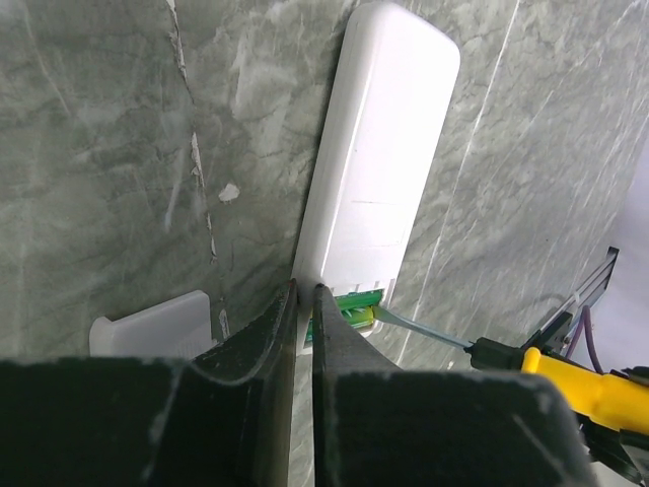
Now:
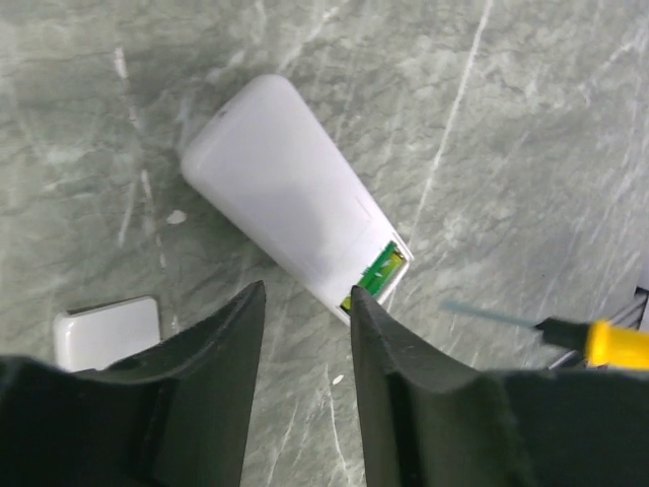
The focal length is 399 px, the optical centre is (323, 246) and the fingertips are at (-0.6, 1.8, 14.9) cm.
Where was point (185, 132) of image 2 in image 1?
[241, 84]
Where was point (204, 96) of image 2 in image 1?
[264, 38]
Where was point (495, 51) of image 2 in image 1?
[537, 1]
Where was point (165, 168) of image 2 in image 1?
[219, 131]
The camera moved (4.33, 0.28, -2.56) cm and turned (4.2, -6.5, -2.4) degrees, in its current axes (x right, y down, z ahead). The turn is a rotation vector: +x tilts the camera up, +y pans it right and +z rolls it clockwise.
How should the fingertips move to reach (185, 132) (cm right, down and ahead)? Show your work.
In image 1: (241, 84)
Lens distortion: small
Without the rotation = (241, 84) rotated by (-4.2, 6.5, 2.4) degrees = (295, 117)
Shift in x = 295 − 185 = 110 px
Pixels from centre = 295 − 323 = -28 px
Depth = (focal length × move right − pixels from centre × move ahead) ÷ shift = (399 × 4.33 − (-28) × (-2.56)) ÷ 110 = (1727.67 − 71.68) ÷ 110 = 1655.99 ÷ 110 = 15.1 cm
Right of the camera = (x − centre x) × depth ÷ focal length = (185 − 323) × 15.1 ÷ 399 = -5.2 cm
Down from the camera = (y − centre y) × depth ÷ focal length = (132 − 246) × 15.1 ÷ 399 = -4.3 cm
From the fingertips = (right, down, depth) − fingertips = (-5.2, -4.3, 15.1) − (-0.6, 1.8, 14.9) = (-4.6, -6.1, 0.2) cm
Would the fingertips close on that exact spot? no
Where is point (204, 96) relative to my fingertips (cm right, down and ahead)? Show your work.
In image 1: (264, 38)
Lens distortion: small
Without the rotation = (264, 38) rotated by (-4.2, 6.5, 2.4) degrees = (319, 74)
Shift in x = 319 − 204 = 115 px
Pixels from centre = 319 − 323 = -4 px
Depth = (focal length × move right − pixels from centre × move ahead) ÷ shift = (399 × 4.33 − (-4) × (-2.56)) ÷ 115 = (1727.67 − 10.24) ÷ 115 = 1717.43 ÷ 115 = 14.9 cm
Right of the camera = (x − centre x) × depth ÷ focal length = (204 − 323) × 14.9 ÷ 399 = -4.4 cm
Down from the camera = (y − centre y) × depth ÷ focal length = (96 − 246) × 14.9 ÷ 399 = -5.6 cm
From the fingertips = (right, down, depth) − fingertips = (-4.4, -5.6, 14.9) − (-0.6, 1.8, 14.9) = (-3.8, -7.4, 0.0) cm
Would the fingertips close on that exact spot? no
